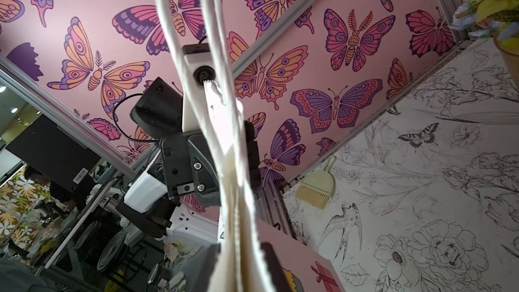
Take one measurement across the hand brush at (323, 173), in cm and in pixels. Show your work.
True size ≈ 15.5 cm
Edges: (309, 203), (332, 155)
Apparent size = √((332 - 309)² + (203 - 155)²) = 53 px
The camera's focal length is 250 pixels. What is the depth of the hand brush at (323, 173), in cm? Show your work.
Distance = focal length · true size / apparent size = 250 · 15.5 / 53 = 73.1 cm
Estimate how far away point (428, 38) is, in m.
0.750
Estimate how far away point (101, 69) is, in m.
0.695
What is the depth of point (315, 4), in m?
0.683
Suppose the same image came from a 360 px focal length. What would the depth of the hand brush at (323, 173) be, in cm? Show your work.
Distance = focal length · true size / apparent size = 360 · 15.5 / 53 = 105.3 cm
